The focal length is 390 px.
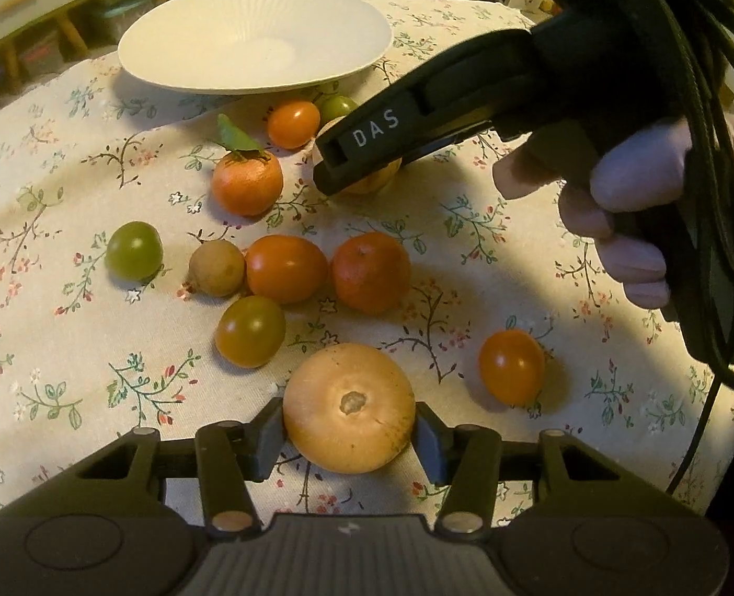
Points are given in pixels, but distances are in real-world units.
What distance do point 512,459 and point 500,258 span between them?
145 millimetres

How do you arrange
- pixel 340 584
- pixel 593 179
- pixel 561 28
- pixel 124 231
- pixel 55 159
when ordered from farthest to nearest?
pixel 55 159
pixel 124 231
pixel 593 179
pixel 561 28
pixel 340 584

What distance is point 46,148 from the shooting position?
0.624 ft

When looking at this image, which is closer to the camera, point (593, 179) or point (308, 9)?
point (593, 179)

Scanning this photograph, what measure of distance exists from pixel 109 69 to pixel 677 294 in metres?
0.412

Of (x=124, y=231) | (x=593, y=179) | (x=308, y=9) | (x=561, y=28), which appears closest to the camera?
(x=561, y=28)

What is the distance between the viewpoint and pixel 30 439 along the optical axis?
126mm

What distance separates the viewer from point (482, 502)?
65 mm

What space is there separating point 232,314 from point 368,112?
9.5 centimetres

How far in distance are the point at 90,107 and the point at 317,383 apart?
271 millimetres

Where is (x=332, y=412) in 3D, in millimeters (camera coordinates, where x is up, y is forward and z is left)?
(-38, 125, 11)

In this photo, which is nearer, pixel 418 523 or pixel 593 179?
pixel 418 523

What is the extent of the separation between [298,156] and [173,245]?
0.095 metres

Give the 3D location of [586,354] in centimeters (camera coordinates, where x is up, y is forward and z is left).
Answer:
(-3.1, 19.6, -12.6)

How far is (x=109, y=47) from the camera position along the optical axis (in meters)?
0.740

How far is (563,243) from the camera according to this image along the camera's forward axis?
0.756ft

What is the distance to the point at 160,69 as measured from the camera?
211 millimetres

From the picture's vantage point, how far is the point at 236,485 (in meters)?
0.070

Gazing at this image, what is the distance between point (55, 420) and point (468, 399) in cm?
20.3

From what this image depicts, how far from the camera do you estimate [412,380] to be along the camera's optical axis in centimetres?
18.0

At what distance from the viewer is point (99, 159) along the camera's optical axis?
189 millimetres

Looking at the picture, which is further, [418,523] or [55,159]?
[55,159]

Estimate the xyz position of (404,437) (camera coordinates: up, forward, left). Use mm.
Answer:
(-48, 128, -13)
